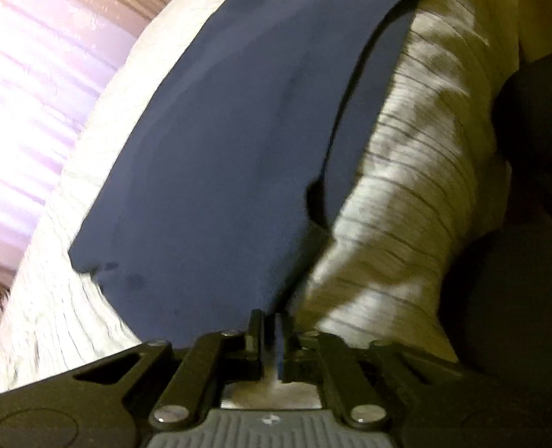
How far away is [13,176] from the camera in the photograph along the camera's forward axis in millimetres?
1449

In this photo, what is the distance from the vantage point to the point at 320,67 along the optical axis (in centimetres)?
20.5

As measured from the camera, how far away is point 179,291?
0.693 ft

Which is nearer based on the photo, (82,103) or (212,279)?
(212,279)

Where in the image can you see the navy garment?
(231, 139)

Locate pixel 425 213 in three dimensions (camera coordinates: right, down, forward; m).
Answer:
(0.084, -0.006, 0.177)

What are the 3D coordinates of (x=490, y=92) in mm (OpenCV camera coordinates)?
(173, -109, 219)

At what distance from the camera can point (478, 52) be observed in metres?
0.203

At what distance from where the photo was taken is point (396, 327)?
17.3cm

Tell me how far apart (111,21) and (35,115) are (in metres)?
0.738

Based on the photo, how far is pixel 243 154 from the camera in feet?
0.716

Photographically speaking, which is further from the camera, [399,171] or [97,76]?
[97,76]

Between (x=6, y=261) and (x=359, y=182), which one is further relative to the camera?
(x=6, y=261)

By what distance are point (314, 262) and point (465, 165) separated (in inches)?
4.80

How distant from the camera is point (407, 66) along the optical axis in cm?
18.4

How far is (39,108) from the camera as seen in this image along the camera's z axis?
1.503m

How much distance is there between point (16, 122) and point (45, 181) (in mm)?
403

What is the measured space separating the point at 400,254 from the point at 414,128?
2.83 inches

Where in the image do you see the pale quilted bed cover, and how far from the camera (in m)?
(420, 201), 0.174 m
